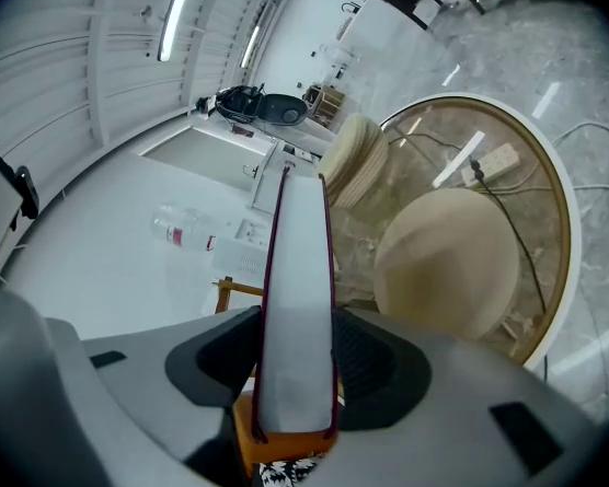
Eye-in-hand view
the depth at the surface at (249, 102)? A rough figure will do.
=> about 118 cm
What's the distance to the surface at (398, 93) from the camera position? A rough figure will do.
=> about 101 cm
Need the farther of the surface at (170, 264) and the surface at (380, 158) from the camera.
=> the surface at (170, 264)
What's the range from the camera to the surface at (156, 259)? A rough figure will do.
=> about 103 cm
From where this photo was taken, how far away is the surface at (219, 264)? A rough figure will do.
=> about 102 cm
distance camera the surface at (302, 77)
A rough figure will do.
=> about 378 cm
